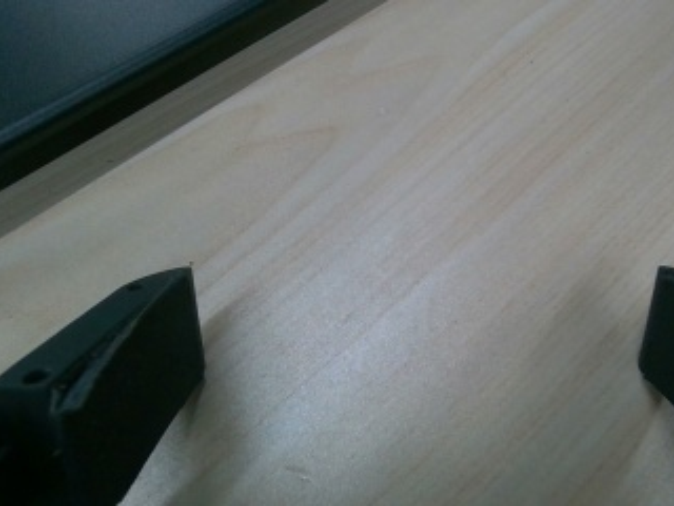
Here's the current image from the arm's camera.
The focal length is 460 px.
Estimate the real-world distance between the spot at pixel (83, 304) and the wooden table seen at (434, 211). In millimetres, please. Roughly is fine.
Approximately 111 mm
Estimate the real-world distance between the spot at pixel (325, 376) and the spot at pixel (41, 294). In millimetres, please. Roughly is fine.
Approximately 90 mm
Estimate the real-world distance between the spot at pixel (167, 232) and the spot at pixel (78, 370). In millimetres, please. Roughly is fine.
Approximately 89 mm
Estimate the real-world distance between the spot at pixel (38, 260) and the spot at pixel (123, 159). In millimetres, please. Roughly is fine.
Approximately 43 mm
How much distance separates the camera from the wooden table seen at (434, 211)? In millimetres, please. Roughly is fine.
Approximately 147 mm
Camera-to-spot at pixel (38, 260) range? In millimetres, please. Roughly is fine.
Approximately 150 mm
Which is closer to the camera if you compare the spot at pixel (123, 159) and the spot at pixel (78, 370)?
The spot at pixel (78, 370)
